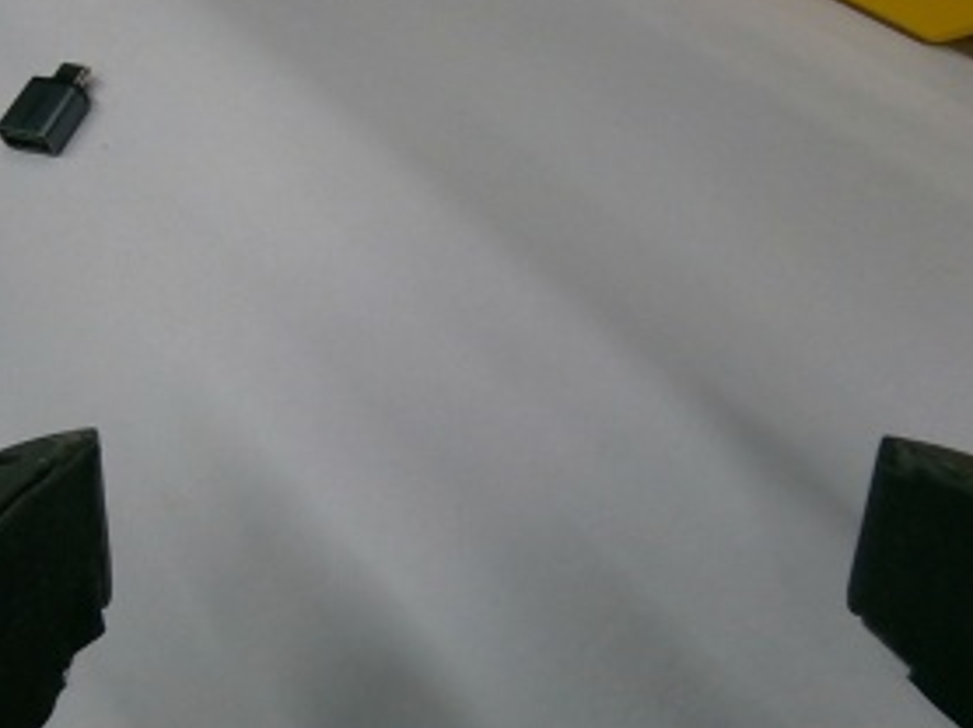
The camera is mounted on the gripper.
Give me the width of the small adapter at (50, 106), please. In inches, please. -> 0.6 inches wide.
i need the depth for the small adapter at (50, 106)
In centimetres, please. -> Looks like 17.9 centimetres.
